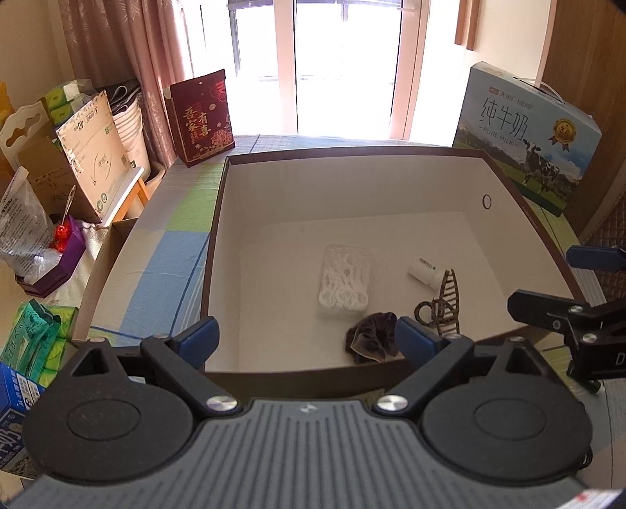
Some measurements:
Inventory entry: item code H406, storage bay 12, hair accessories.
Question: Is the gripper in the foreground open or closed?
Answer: The gripper is open.

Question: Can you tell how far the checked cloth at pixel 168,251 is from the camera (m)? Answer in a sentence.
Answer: The distance from the camera to the checked cloth at pixel 168,251 is 0.38m.

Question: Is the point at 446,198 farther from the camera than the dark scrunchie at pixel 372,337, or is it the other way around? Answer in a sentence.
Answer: Comparing the dark scrunchie at pixel 372,337 and the point at 446,198, the more distant object is the point at 446,198.

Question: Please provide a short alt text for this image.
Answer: A robotic gripper faces a shallow open box holding a few small items on a checked tablecloth.

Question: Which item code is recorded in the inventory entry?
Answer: H406

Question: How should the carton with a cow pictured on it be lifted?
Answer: By its top carrying handle

